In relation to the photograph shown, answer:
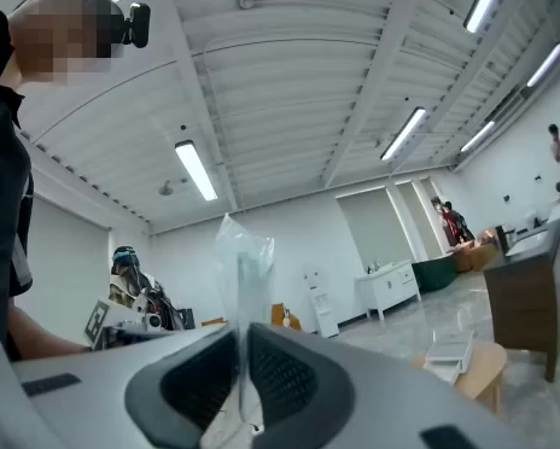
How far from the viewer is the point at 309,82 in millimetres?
1728

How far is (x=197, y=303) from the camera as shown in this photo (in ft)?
9.790

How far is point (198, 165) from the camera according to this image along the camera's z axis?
1825 millimetres

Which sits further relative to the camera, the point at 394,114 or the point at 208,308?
the point at 208,308

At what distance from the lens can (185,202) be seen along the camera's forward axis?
2.996m

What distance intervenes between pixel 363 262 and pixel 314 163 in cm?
220.4

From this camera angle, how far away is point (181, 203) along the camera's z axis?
9.836ft

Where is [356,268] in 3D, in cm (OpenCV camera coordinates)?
(154.8, 85.8, 352.1)

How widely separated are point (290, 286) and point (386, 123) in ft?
10.792

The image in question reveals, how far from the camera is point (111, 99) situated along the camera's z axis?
1.028 m

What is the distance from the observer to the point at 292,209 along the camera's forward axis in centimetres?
383.0

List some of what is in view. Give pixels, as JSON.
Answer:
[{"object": "clear plastic bag", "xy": [241, 254]}]

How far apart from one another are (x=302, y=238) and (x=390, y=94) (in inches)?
110.21

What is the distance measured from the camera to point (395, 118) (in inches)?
103.83

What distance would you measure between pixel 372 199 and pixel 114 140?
4.910 meters

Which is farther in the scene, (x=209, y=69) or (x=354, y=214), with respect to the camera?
(x=354, y=214)

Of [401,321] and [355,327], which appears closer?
[401,321]

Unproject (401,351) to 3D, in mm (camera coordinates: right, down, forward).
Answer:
(1369, 1326, 1576)
